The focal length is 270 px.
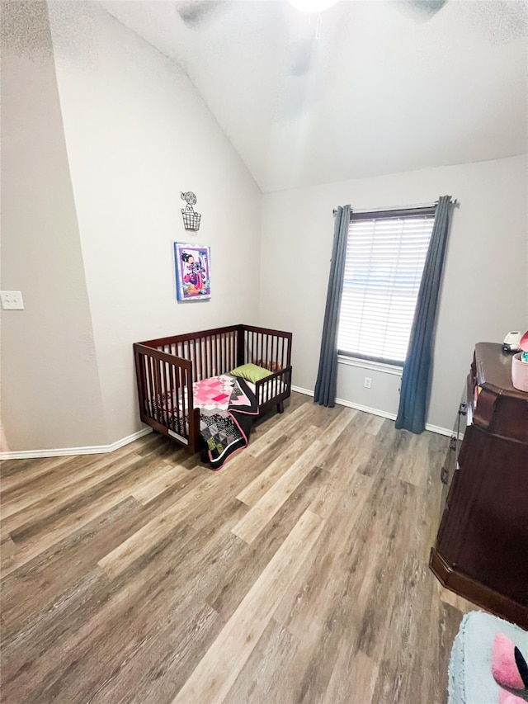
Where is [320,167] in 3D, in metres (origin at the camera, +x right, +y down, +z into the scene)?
(0.54, -1.75, 2.59)

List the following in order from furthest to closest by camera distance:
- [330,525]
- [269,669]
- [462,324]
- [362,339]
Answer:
[362,339] > [462,324] > [330,525] > [269,669]

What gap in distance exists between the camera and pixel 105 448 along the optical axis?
2.12m

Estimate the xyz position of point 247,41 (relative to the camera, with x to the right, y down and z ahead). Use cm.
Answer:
(-11, -200, 176)

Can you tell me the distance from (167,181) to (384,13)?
5.39 feet

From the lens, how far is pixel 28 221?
1647mm

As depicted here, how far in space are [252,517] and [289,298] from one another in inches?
90.6

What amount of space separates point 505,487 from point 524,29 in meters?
2.24

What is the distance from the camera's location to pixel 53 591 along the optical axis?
122cm

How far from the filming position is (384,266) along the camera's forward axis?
102 inches

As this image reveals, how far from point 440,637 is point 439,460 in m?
1.31

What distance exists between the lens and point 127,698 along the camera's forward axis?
93 cm

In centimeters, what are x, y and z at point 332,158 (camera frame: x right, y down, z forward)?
(61, -174, 246)

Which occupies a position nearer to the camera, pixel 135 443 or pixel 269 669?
pixel 269 669

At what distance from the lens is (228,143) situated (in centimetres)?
261

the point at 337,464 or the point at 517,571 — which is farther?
the point at 337,464

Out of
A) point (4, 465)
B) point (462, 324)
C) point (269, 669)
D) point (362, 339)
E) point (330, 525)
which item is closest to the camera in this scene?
point (269, 669)

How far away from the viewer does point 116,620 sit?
3.71 ft

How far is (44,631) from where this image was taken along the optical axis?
1.09 meters

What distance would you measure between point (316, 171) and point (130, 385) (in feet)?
8.56

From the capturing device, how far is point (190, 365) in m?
1.81

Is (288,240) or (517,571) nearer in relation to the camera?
(517,571)

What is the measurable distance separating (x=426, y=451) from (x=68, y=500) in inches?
105
